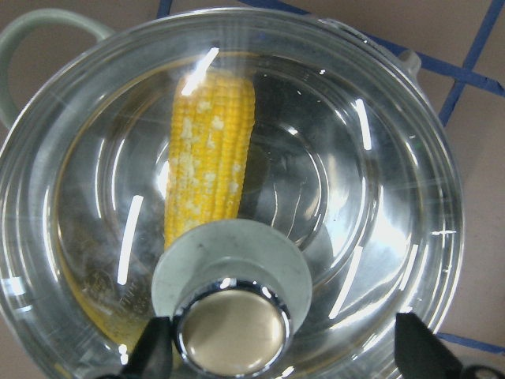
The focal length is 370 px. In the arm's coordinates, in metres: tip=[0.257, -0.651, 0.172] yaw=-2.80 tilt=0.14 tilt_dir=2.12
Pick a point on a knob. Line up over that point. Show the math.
Knob: at (232, 331)
Going straight down, the gripper lands at: (281, 321)
Gap right in the picture ≈ -0.021 m
Gap up in the picture ≈ 0.011 m (measured parallel to the ground, though from here the point appears below the landing spot)
Picture right, in the arm's axes = (cos(yaw), sin(yaw)) = (cos(-2.80), sin(-2.80)) = (-0.942, -0.335)
Picture up, in the arm's axes = (-sin(yaw), cos(yaw)) = (0.335, -0.942)
Move = gap right × picture right + gap up × picture up = -0.021 × (-0.942, -0.335) + 0.011 × (0.335, -0.942) = (0.023, -0.003) m
Goal = tip + move = (0.257, -0.651) + (0.023, -0.003) = (0.280, -0.654) m
Length of the move = √(0.023² + (-0.003)²) = 0.023 m
Already lined up (within 0.02 m)? 0.023 ≥ 0.02, so no
